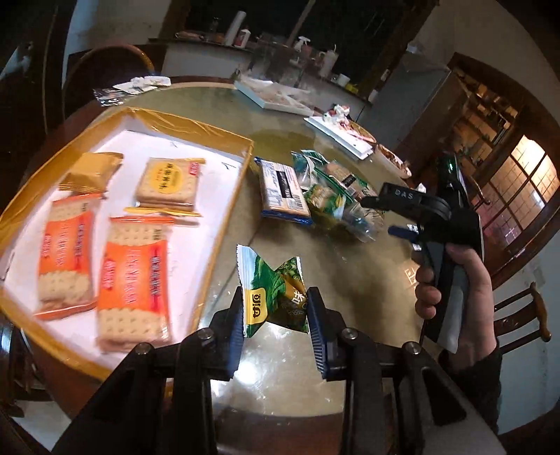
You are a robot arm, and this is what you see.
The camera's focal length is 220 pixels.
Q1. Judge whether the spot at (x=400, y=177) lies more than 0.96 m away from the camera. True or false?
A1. False

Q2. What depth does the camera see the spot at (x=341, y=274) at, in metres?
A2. Somewhere near 0.304 m.

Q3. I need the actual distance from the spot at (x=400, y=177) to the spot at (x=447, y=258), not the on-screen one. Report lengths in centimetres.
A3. Just about 72.9 cm.

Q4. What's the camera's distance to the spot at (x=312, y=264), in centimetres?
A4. That's 29.3 cm.

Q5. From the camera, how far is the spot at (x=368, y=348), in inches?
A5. The spot at (x=368, y=348) sits about 2.7 in away.

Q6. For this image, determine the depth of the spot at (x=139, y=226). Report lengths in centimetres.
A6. The spot at (x=139, y=226) sits about 16.2 cm away.

